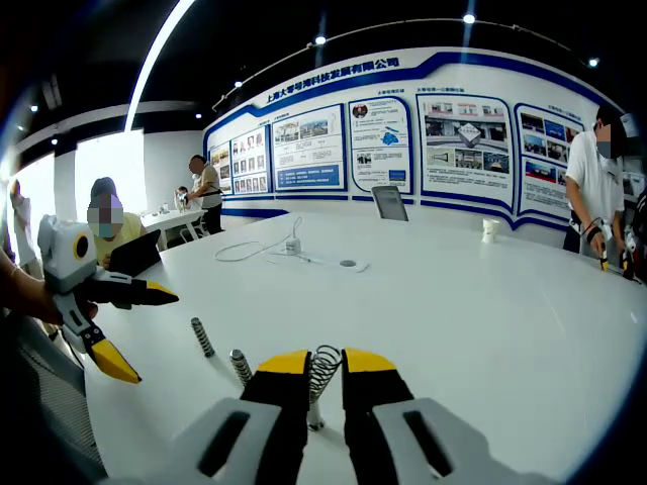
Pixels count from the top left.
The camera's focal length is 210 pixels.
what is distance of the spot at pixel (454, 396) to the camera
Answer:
0.15 meters
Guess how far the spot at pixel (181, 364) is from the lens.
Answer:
0.20 meters
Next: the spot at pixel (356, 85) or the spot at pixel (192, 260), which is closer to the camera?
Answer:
the spot at pixel (192, 260)
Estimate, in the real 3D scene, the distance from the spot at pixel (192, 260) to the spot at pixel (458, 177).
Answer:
2.11 meters
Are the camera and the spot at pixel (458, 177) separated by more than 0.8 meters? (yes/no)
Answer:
yes
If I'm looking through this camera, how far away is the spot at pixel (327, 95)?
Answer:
2.09 meters
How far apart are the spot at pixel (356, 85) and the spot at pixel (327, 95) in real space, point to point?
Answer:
0.41 meters
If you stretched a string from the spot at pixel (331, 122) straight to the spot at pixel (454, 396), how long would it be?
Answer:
2.63 meters
